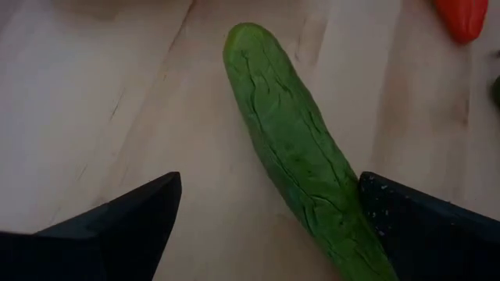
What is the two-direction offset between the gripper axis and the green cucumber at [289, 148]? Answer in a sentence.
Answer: Correction is 5 mm right and 19 mm up.
